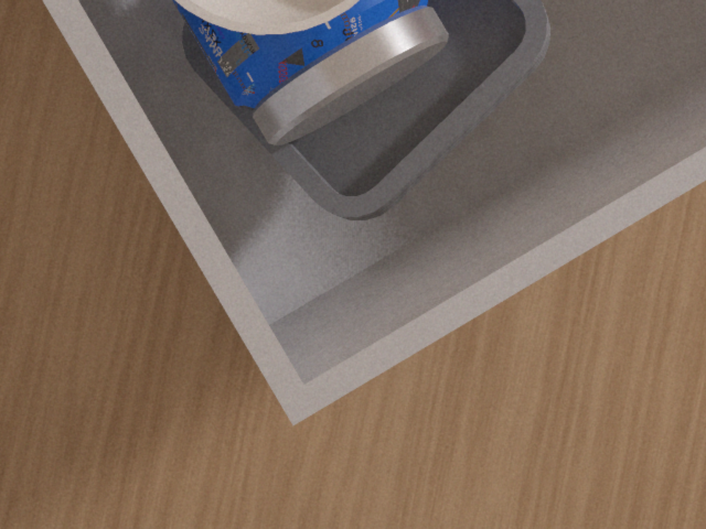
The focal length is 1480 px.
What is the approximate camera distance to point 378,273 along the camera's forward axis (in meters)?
0.58

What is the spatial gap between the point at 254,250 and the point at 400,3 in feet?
0.51

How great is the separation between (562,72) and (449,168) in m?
0.06

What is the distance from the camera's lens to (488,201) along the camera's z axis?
2.021 feet

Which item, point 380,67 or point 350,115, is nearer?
point 380,67

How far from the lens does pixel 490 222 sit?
1.766ft

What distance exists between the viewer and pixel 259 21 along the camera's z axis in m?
0.48

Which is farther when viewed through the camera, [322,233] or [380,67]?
[322,233]

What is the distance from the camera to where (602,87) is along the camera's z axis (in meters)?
0.64

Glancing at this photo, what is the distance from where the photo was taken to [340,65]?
1.636ft

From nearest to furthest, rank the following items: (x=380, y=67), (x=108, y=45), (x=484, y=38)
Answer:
(x=380, y=67), (x=484, y=38), (x=108, y=45)

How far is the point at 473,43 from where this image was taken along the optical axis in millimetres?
566

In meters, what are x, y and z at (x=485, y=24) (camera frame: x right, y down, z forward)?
(0.051, -0.092, 0.566)

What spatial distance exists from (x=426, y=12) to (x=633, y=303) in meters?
0.19

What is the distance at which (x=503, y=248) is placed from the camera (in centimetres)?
45.1

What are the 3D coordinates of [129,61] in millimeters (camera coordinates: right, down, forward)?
(-93, -85, 616)

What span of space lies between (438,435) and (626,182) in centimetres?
22.5

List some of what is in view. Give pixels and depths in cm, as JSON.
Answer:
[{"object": "jar", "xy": [320, 63], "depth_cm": 49.9}]
